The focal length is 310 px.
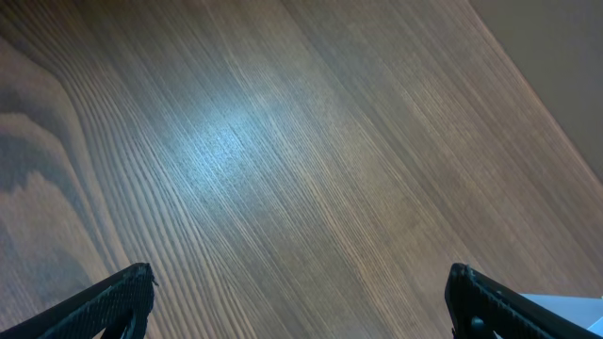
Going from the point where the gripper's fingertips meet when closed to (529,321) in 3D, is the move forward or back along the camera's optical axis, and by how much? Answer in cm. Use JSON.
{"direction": "back", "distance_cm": 3.3}

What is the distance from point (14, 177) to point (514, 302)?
405mm

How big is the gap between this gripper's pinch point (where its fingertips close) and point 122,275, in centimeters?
5.0

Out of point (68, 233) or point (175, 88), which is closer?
point (68, 233)

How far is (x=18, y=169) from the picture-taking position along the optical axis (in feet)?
0.988

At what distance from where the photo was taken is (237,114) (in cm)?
35.7

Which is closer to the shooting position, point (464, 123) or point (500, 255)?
point (500, 255)

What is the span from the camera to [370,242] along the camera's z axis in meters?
0.349

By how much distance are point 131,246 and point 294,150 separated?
19.8cm

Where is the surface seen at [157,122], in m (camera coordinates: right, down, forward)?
(-0.160, -0.053, 0.337)

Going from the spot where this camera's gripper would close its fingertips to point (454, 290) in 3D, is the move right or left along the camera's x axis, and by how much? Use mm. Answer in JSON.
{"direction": "right", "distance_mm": 47}

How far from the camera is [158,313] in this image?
294 mm

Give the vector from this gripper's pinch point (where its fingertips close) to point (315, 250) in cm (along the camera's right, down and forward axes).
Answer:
(1.5, 5.4, 24.0)

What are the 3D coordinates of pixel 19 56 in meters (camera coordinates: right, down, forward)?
(-0.305, -0.124, 0.328)

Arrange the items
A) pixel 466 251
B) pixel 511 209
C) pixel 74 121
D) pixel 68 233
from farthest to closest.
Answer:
pixel 511 209 > pixel 466 251 > pixel 74 121 > pixel 68 233

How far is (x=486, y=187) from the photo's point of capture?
1.300 feet

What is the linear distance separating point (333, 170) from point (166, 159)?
18.6 cm

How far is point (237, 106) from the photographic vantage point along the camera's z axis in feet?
1.179

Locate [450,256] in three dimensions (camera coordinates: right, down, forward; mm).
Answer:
(178, 103, 364)

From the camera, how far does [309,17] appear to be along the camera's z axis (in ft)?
1.343

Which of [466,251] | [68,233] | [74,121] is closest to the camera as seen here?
[68,233]

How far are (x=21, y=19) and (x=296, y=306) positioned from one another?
436 mm

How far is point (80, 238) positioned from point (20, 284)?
60mm

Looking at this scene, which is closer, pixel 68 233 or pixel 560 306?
pixel 68 233

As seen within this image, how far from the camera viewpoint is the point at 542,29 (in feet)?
1.311

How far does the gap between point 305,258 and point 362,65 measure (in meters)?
0.258

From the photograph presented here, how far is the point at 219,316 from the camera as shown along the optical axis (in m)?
0.302
